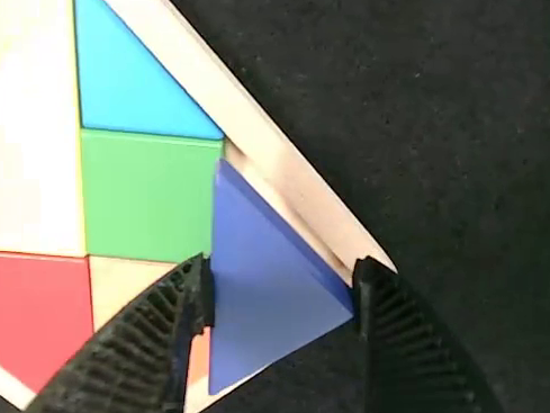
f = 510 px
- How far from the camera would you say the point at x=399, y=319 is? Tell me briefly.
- 0.107 metres.
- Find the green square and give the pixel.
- x=144, y=194
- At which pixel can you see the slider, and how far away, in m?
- I don't see any slider in this image.
